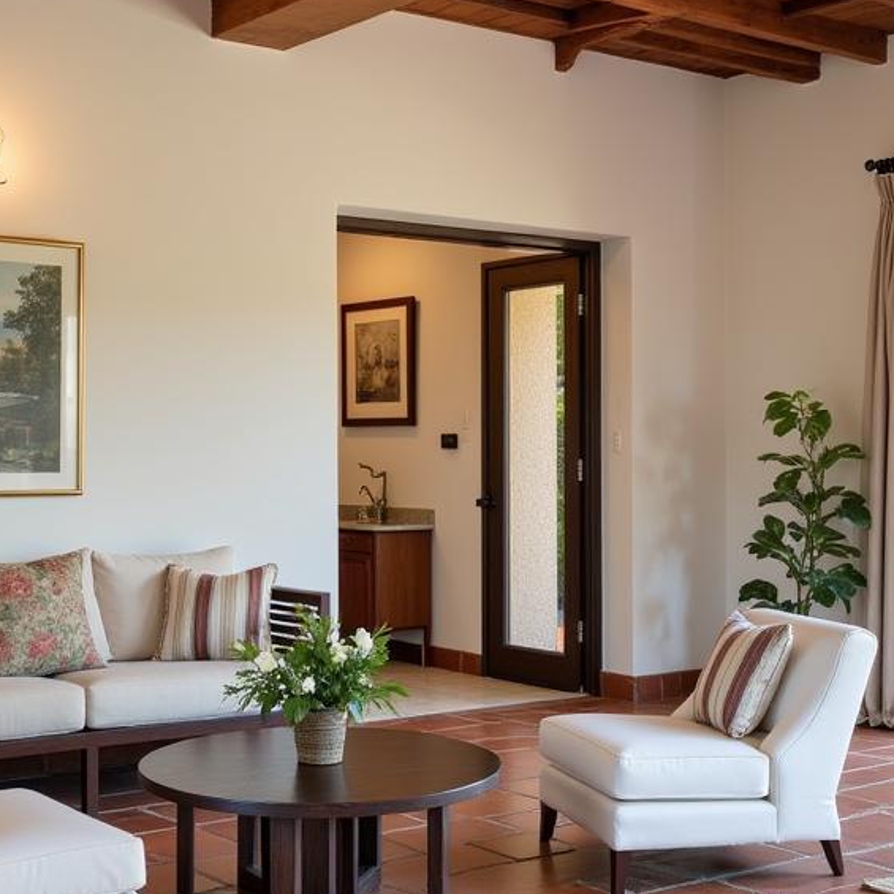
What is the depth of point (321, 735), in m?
4.059
